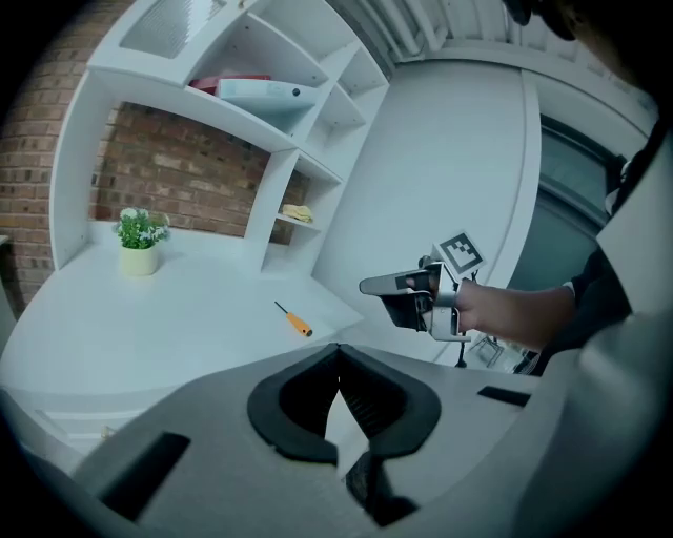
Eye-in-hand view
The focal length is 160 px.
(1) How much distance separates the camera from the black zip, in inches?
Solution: I don't see any black zip in this image.
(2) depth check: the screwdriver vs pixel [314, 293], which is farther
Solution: pixel [314, 293]
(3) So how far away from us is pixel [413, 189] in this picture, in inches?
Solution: 31.9 inches
